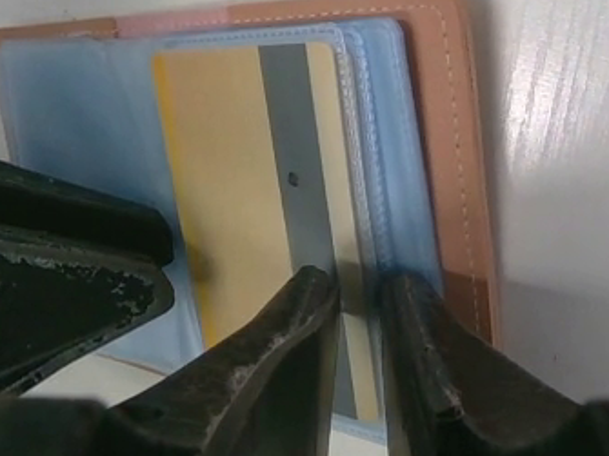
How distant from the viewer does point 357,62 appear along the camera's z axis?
13.5 centimetres

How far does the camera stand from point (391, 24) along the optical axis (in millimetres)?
129

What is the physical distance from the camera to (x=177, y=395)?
0.08m

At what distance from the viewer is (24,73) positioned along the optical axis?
20.4 cm

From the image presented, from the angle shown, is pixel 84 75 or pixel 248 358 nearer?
pixel 248 358

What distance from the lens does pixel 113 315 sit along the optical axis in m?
0.17

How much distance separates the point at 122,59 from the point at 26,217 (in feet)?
0.15

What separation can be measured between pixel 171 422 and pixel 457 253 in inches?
3.21

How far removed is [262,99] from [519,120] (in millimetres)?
53

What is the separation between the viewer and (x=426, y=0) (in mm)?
129

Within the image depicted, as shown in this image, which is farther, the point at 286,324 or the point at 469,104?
the point at 469,104

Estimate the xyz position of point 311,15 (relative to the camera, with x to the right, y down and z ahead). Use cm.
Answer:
(0.2, -4.4, 14.7)

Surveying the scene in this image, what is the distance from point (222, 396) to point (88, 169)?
0.13m

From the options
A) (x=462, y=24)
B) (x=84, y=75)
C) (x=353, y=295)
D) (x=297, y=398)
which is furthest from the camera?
(x=84, y=75)

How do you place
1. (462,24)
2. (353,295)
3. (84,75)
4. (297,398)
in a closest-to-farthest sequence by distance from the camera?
(297,398), (462,24), (353,295), (84,75)

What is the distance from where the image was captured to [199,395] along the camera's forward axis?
0.270 ft

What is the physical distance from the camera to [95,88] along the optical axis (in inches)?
7.40

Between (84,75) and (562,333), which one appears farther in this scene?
(84,75)

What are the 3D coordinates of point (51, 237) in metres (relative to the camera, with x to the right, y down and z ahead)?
(-0.055, 0.002, 0.164)

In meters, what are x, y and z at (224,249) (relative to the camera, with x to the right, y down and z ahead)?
(-0.019, 0.005, 0.175)

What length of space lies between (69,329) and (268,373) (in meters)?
0.09

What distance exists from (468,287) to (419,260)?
11 mm

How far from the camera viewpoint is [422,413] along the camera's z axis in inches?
3.08
